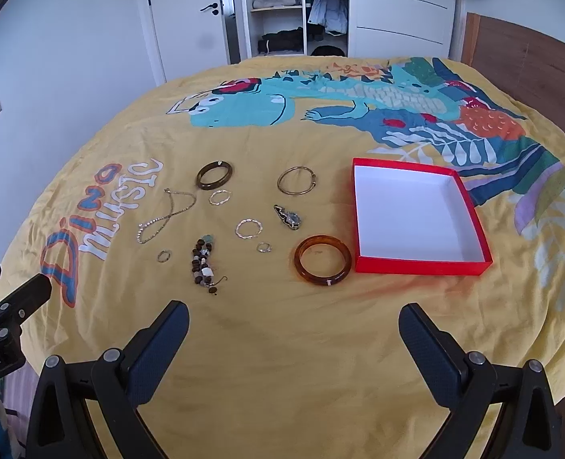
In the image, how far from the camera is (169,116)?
71.8cm

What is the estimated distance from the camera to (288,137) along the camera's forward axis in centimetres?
52.9

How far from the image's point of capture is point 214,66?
5.692 feet

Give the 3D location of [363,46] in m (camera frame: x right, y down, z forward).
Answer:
(0.509, -1.194, 1.220)

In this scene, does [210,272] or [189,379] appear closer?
[189,379]

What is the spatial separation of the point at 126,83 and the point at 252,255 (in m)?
2.30

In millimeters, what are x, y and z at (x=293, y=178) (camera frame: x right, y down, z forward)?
(20, -93, 444)

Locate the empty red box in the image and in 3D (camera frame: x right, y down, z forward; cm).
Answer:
[421, 268], at (17.7, 5.0, 27.8)

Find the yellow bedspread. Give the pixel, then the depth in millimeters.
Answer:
(289, 360), 243 millimeters

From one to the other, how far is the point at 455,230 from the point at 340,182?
0.712ft

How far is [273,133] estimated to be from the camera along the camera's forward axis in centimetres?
54.5

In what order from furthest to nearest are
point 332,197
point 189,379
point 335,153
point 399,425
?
point 335,153 > point 332,197 > point 189,379 > point 399,425

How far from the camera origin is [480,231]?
0.940 feet

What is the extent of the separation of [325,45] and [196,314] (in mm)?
2159

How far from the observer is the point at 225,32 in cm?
148.1

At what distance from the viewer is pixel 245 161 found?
0.48 metres

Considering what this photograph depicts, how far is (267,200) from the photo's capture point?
412 mm

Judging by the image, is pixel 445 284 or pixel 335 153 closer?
pixel 445 284

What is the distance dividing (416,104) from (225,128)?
23.42 inches
